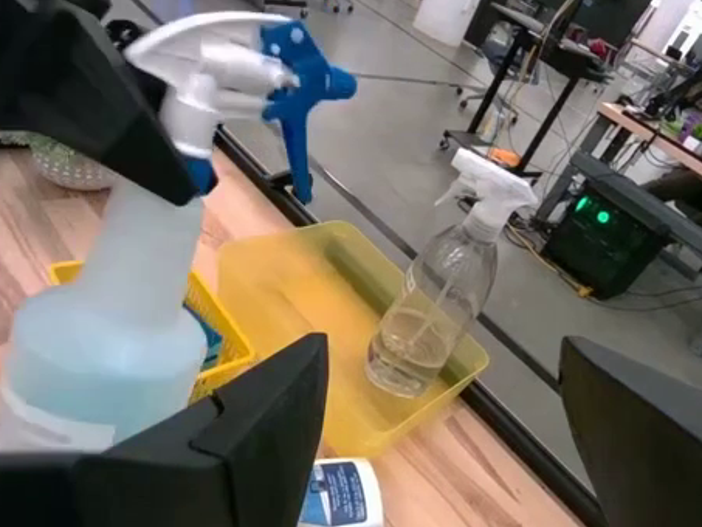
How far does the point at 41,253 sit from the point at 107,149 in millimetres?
378

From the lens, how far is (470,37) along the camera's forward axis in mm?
5556

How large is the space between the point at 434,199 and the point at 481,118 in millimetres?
995

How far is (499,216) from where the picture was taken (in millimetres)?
424

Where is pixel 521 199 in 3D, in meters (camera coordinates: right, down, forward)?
(0.144, -0.054, 0.413)

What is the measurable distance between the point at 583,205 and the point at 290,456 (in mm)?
2970

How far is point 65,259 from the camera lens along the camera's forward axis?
526 millimetres

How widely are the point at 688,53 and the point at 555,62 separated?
1142 mm

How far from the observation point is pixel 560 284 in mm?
2736

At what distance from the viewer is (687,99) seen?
2706 mm

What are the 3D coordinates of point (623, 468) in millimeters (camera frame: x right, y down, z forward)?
(44, 33, 76)

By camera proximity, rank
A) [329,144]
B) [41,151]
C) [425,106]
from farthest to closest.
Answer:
[425,106], [329,144], [41,151]

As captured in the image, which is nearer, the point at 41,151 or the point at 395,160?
the point at 41,151

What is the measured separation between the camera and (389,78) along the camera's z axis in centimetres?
459.6

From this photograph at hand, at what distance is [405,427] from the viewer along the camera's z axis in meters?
0.427

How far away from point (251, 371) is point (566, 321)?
2625mm

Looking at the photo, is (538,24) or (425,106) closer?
(538,24)

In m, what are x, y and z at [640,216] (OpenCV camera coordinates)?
(1.535, -0.252, 2.532)

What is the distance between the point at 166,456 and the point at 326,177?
108.43 inches

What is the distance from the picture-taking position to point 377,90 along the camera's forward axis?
4199 millimetres

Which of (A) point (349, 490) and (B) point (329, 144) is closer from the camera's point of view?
(A) point (349, 490)

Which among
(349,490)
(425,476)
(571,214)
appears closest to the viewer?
(349,490)

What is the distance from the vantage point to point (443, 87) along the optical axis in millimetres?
4933
